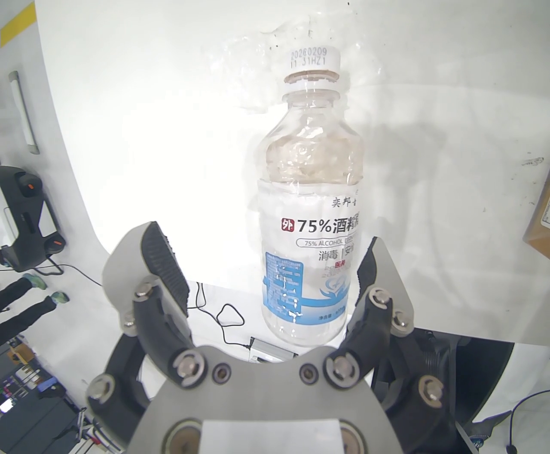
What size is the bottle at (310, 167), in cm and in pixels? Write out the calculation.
Actual size ≈ 16.0 cm
Edges: (302, 345), (316, 46)
Apparent size = √((316 - 302)² + (345 - 46)²) = 299 px
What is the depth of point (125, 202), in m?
0.233
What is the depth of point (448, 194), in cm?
13.3
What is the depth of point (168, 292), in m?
0.089
